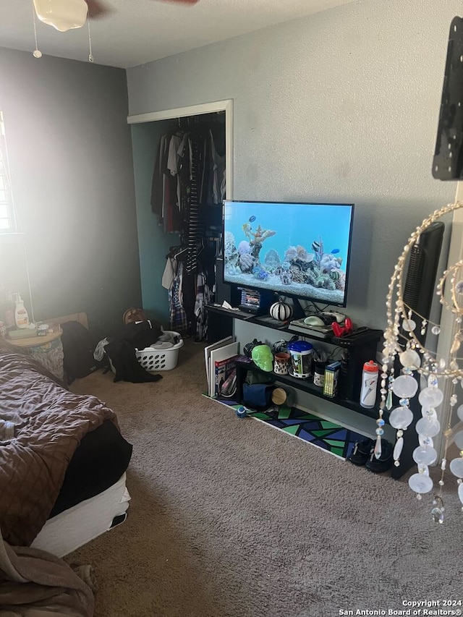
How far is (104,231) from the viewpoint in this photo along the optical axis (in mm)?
3984

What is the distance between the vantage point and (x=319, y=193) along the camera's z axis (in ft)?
9.02

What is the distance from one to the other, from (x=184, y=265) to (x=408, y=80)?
249 cm

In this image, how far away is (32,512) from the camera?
1.68 meters

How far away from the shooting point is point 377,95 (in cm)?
239

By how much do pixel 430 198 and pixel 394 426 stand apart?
1.47m

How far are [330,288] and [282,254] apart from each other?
0.39 metres

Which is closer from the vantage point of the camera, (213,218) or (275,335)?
(275,335)

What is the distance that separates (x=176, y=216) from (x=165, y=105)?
974 millimetres

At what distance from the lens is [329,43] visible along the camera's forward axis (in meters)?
2.52

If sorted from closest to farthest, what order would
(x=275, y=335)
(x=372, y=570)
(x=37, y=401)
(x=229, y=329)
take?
(x=372, y=570), (x=37, y=401), (x=275, y=335), (x=229, y=329)

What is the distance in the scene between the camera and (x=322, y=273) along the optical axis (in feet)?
8.61

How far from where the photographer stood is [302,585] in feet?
5.76

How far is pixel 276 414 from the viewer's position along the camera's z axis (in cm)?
304

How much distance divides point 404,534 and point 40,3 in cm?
284

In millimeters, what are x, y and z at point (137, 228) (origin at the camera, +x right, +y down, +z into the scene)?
(-867, -744, 4211)

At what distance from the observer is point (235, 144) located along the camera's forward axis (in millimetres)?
3127

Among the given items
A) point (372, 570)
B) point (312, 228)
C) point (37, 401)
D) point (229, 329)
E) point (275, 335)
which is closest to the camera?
point (372, 570)

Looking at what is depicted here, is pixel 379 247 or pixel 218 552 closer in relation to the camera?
pixel 218 552

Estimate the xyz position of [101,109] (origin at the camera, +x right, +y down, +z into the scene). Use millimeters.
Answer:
(-1081, -1656, 3785)

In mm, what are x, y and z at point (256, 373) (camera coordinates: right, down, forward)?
(176, 459, 3209)

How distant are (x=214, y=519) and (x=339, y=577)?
23.4 inches

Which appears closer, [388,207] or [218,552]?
[218,552]
